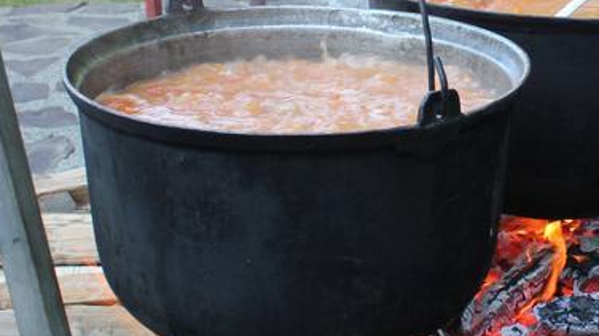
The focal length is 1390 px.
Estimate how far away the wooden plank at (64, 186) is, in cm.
448.0
